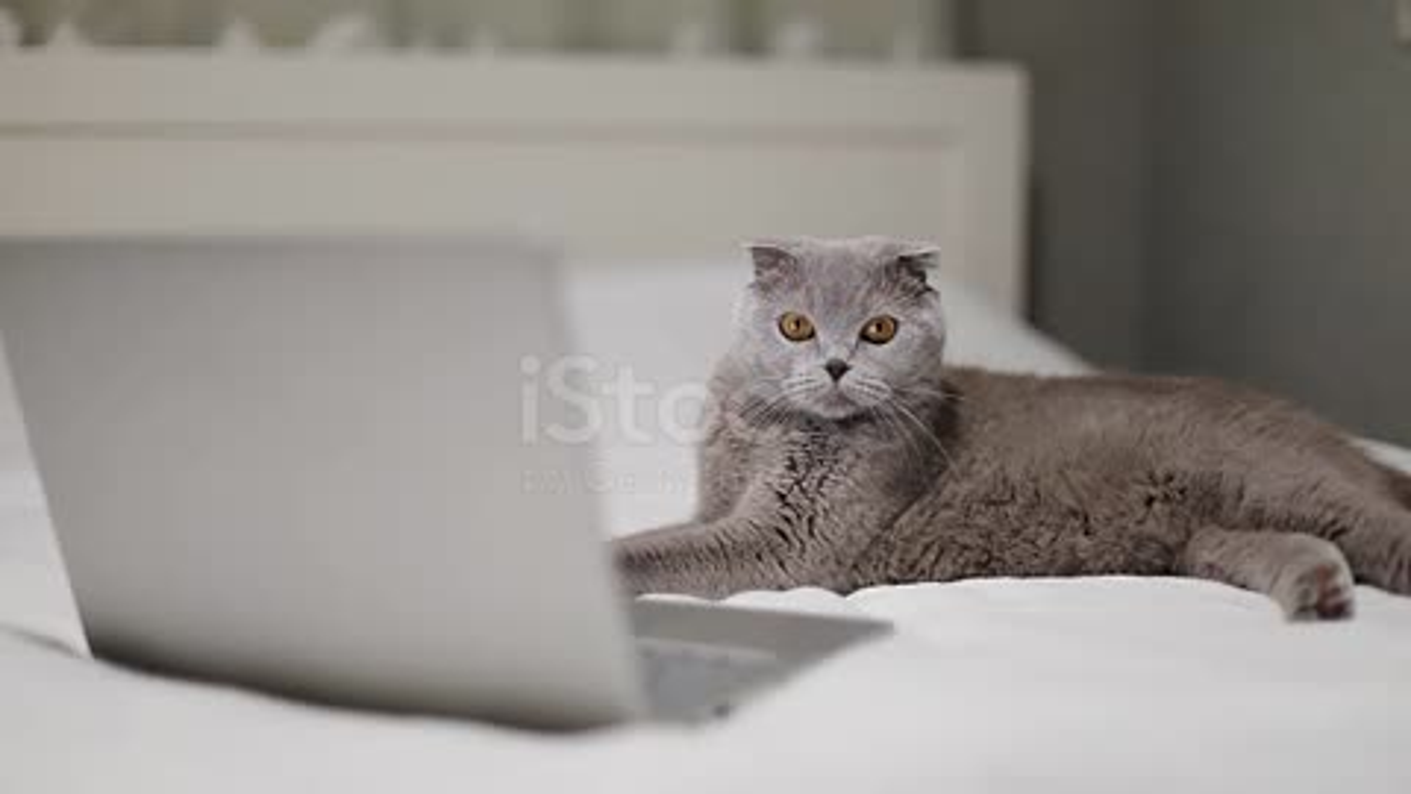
Estimate the camera's range to the laptop keyboard. Answer in meters. -> 1.28 m
Find the distance between the spot at pixel 124,501 and the camera. Answer in meters. -> 1.27 m
Checking: how far is the spot at pixel 180,436 from my camera right now? Answer in meters. -> 1.23 m
What's the as-the-crow-flies distance from the spot at pixel 483,469 to the laptop keyboard at 701,674? Answer in meters. -> 0.20 m
How far does the spot at pixel 483,469 lie from the point of view of this shot? Answer in meters. -> 1.15 m
